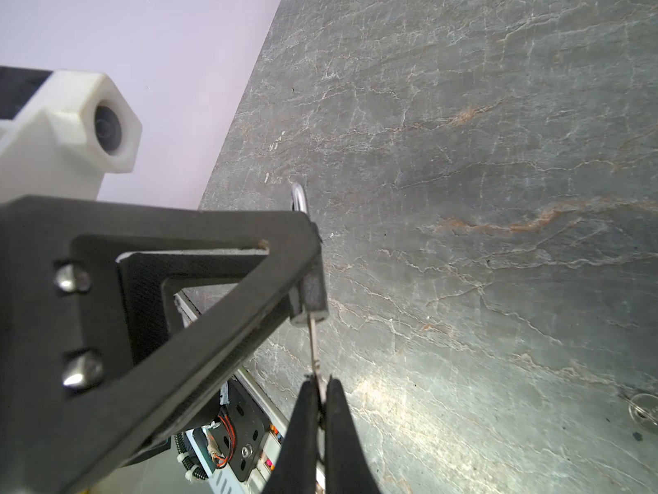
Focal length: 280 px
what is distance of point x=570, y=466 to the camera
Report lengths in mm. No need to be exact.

184 mm

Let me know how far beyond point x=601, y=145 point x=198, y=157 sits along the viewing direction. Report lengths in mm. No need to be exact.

327 mm

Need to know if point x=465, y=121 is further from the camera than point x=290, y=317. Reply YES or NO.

YES

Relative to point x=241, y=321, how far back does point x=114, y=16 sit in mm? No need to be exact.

321 mm

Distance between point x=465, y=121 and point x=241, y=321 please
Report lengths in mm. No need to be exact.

276 mm

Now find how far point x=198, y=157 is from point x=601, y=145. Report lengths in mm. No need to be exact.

570 mm

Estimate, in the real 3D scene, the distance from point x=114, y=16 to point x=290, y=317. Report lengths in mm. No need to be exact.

556 mm

